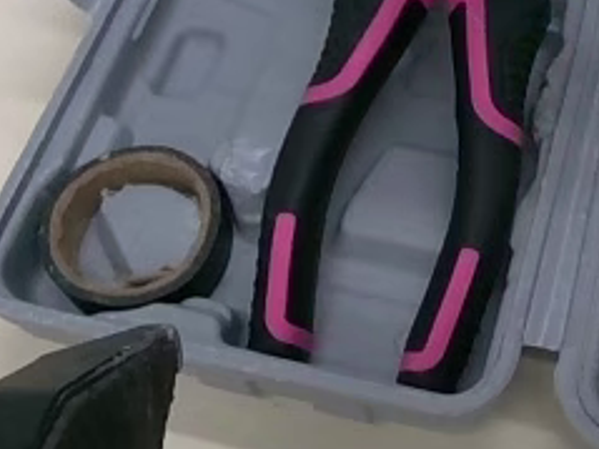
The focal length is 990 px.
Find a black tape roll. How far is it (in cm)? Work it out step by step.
Pixel: (146, 164)
Edges: (41, 241), (229, 213)
Size in the image = sqrt((229 - 41)**2 + (241 - 213)**2) = 190 px
Real size ~ 4.2 cm
Depth = focal length * real size / size in the image = 990 * 4.2 / 190 = 21.9 cm
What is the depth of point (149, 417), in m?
0.09
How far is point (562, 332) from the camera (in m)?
0.20
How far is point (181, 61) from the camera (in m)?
0.25
